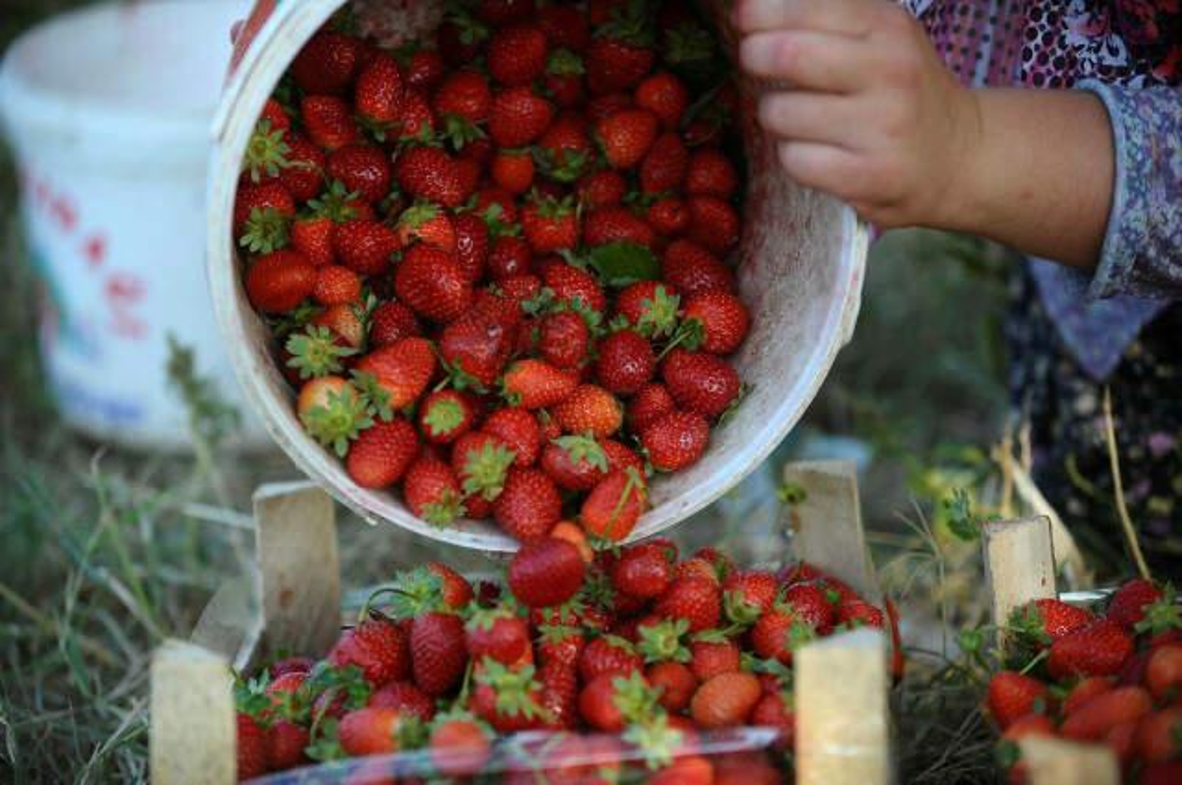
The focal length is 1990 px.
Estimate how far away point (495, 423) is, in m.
0.858
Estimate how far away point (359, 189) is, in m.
0.914
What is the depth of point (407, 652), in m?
0.835
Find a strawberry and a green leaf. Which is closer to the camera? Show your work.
Strawberry: at (1107, 713), depth ≈ 75.4 cm
Green leaf: at (625, 265), depth ≈ 94.5 cm
Comparison: 75.4 < 94.5
Closer: strawberry
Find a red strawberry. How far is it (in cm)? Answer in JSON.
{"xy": [1090, 651], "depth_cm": 81.4}
